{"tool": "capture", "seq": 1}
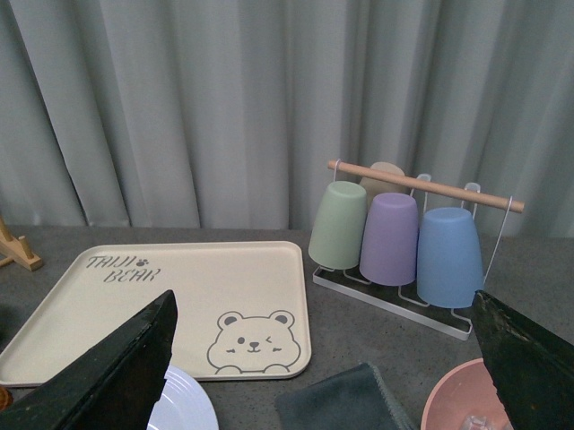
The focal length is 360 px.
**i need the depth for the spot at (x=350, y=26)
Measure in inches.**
20.8 inches from the camera.

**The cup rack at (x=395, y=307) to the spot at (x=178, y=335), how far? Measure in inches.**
Estimated: 11.8 inches.

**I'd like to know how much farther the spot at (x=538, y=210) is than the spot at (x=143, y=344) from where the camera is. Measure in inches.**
Roughly 23.4 inches farther from the camera.

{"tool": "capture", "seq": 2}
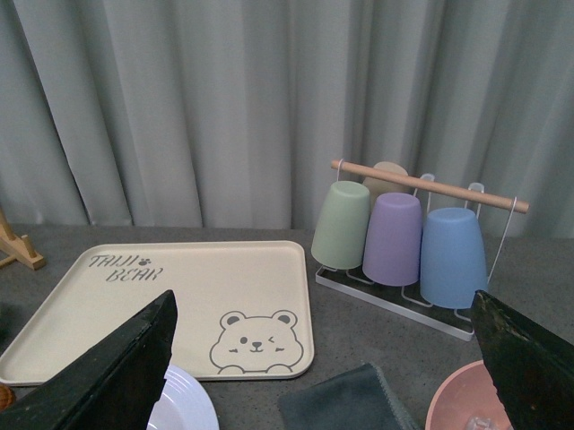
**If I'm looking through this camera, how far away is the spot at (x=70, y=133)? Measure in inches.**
23.5 inches from the camera.

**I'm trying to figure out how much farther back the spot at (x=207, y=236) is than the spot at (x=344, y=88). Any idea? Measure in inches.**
4.6 inches farther.

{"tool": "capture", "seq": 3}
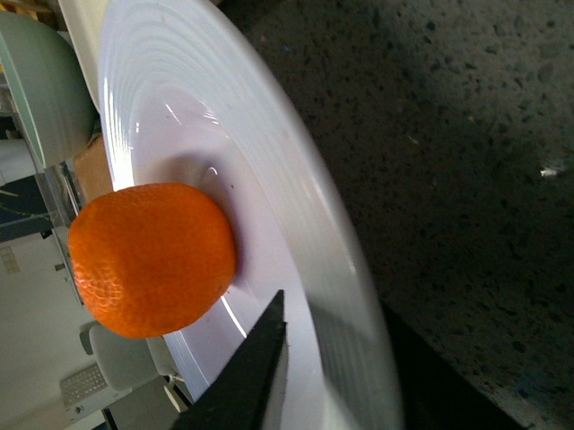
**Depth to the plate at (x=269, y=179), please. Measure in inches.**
Roughly 2.8 inches.

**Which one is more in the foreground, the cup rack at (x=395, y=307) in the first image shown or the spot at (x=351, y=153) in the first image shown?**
I'd say the cup rack at (x=395, y=307) in the first image shown.

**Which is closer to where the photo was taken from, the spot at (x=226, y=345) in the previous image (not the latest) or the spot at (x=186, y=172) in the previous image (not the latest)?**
That would be the spot at (x=226, y=345) in the previous image (not the latest).

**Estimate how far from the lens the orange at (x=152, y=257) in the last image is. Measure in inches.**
Its depth is about 5.2 inches.

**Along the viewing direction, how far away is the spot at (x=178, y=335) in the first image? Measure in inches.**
Its depth is about 18.6 inches.

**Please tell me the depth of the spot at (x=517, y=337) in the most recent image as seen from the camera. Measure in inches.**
Roughly 3.3 inches from the viewpoint.

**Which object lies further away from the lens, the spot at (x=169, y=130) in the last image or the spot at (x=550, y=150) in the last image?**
The spot at (x=169, y=130) in the last image, by depth.

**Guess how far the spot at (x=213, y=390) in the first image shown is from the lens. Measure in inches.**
I'd say 16.0 inches.

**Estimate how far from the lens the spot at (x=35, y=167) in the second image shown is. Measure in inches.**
Estimated at 25.7 inches.

